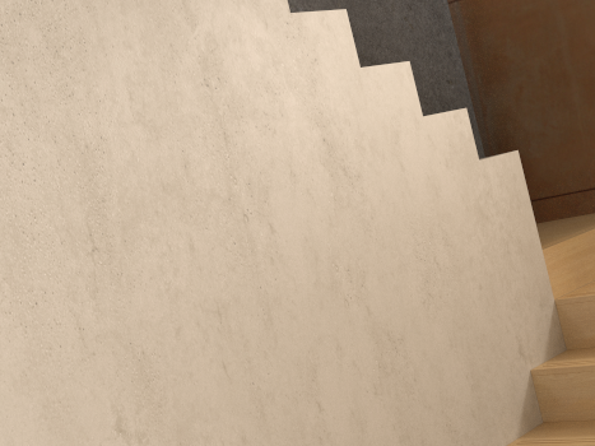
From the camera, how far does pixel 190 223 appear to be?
9.18 ft

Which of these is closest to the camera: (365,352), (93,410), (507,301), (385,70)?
(93,410)

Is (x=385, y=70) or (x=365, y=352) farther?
(x=385, y=70)

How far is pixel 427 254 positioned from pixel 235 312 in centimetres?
83

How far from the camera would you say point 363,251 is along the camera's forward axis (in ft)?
10.7

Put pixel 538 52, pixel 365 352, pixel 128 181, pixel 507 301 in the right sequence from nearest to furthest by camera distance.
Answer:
pixel 128 181 < pixel 365 352 < pixel 507 301 < pixel 538 52

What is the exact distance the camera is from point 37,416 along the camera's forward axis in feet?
7.92

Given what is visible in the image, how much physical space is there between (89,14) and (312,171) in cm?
79

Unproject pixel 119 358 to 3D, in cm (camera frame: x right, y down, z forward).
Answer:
(-40, 31, 258)

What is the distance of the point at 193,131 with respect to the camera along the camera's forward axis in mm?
2848

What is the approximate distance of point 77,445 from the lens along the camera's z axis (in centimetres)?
247

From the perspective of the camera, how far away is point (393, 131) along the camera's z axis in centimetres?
343

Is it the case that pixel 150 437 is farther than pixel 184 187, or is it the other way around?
pixel 184 187

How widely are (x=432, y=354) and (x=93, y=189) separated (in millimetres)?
1275

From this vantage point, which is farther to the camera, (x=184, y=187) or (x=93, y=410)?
(x=184, y=187)

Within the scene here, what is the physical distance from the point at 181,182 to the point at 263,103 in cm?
38

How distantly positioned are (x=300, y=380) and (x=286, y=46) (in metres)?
0.92

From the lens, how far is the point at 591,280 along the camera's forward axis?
4.14 meters

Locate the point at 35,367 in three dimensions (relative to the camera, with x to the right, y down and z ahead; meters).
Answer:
(-0.56, 0.31, 2.43)

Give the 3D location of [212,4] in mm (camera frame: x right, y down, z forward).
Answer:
(-224, -575, 2963)

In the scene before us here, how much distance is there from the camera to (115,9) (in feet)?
8.95

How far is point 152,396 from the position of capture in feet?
8.64

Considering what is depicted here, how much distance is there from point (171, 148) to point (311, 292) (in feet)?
1.91
